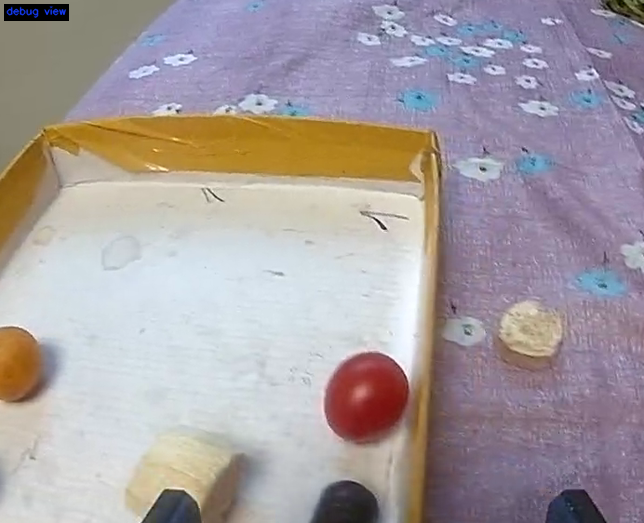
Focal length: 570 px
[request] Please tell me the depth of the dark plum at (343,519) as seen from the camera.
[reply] Looks like 0.164 m.
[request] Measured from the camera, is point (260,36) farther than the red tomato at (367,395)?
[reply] Yes.
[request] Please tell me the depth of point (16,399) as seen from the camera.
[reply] About 0.216 m from the camera.
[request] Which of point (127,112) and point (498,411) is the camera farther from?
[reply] The farther one is point (127,112).
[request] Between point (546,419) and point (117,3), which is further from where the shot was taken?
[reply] Point (117,3) sits farther back.
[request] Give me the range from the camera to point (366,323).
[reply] Looks like 0.242 m.
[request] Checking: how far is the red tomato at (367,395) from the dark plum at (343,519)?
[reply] That's roughly 0.043 m.
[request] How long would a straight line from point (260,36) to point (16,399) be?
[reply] 0.361 m or so.
